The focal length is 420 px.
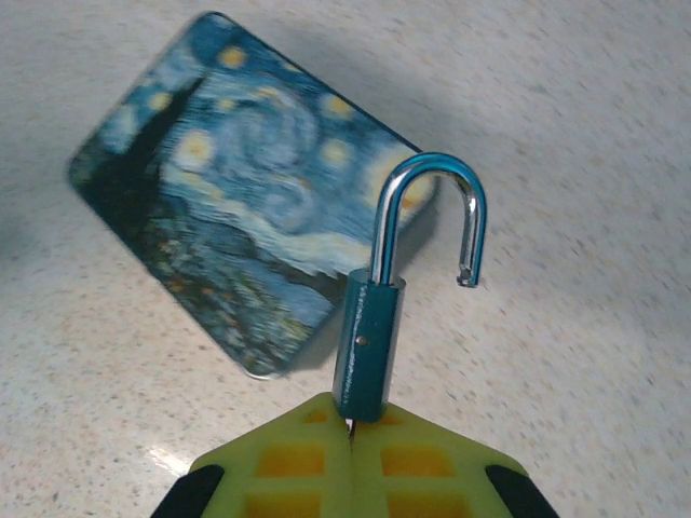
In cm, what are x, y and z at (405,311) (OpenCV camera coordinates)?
(3.5, 2.9, 25.3)

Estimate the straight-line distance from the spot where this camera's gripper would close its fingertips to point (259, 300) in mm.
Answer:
110

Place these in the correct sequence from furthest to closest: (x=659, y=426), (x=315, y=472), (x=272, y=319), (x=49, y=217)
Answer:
(x=49, y=217) → (x=659, y=426) → (x=272, y=319) → (x=315, y=472)

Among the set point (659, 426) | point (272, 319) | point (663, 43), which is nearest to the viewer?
point (272, 319)

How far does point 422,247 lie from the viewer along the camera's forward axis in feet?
0.848

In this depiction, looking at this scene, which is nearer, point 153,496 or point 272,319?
point 272,319

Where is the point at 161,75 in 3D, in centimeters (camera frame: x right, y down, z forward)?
(-10.3, -10.5, 23.3)

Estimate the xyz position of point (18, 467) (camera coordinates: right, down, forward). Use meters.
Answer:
(-0.222, 0.139, 0.284)

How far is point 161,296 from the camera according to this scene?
289 mm

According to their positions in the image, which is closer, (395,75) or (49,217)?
(395,75)

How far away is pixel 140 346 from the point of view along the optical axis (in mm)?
284

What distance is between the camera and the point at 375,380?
0.074 m

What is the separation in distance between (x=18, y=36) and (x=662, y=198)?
517mm

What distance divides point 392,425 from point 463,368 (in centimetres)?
17.7

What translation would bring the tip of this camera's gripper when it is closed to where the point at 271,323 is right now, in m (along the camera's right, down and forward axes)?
(-0.035, -0.008, 0.097)

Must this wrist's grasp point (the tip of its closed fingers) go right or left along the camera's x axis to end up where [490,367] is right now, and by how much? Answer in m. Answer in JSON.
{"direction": "right", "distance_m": 0.079}

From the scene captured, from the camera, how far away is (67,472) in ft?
0.905

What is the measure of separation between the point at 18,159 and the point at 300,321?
0.313 m

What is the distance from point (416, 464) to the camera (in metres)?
0.072

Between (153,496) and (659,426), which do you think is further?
(153,496)

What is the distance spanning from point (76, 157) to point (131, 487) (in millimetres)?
204

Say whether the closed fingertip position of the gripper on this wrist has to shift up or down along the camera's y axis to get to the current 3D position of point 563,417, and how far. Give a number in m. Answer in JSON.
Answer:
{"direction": "down", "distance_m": 0.048}

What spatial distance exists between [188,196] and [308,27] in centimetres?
17.9

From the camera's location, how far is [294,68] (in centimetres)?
21.6

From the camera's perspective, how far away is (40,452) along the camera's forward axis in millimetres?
283

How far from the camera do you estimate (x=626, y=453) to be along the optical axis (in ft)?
0.707

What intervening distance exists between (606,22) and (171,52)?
0.267m
